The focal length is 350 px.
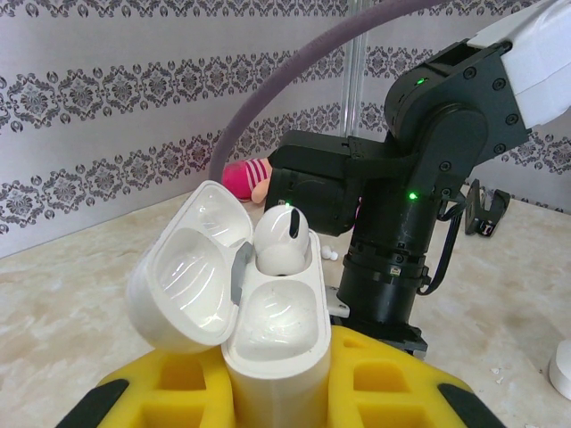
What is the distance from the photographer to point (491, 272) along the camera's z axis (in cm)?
46.7

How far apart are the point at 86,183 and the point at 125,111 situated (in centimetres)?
13.0

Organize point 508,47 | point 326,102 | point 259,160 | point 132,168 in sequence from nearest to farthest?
point 508,47 → point 132,168 → point 259,160 → point 326,102

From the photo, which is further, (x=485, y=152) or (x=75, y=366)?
(x=75, y=366)

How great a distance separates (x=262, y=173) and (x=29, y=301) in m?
0.387

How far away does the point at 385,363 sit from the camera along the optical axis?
71 millimetres

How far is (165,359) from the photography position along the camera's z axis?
69 millimetres

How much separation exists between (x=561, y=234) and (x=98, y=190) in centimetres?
74.1

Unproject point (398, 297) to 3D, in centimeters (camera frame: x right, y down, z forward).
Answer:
(8.5, 5.7, 24.9)

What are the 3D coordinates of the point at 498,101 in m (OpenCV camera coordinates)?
(0.122, -0.065, 0.194)

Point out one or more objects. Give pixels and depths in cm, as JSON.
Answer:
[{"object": "open charging case", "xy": [272, 325], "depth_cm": 7.3}, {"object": "glossy white charging case", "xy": [272, 348], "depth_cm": 6.8}]

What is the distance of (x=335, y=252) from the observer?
0.494 meters

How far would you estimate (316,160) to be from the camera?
23.7cm

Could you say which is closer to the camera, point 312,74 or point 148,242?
point 148,242

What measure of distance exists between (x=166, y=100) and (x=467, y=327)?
0.555m

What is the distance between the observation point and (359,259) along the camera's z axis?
0.259m

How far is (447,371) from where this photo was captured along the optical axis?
0.337m

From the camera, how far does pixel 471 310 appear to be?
406 mm
